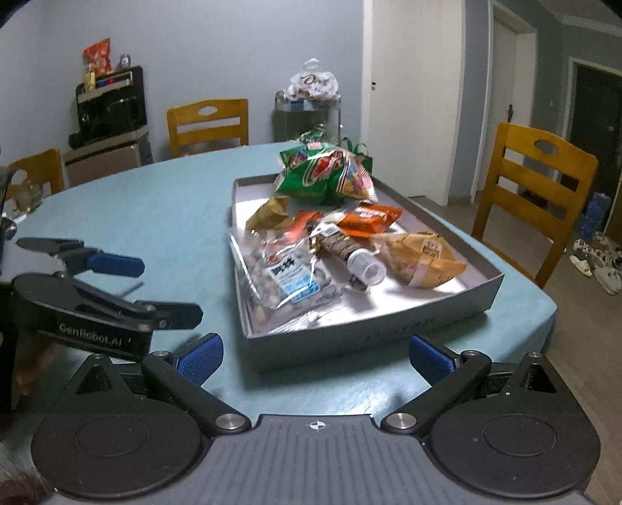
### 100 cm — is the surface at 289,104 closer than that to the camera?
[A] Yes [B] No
B

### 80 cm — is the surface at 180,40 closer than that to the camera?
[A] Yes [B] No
B

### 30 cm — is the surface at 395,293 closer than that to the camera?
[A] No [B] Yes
B

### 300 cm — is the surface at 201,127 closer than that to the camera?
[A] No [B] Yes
B

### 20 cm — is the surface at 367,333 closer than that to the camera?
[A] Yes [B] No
A

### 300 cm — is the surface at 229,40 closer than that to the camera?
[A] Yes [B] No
A

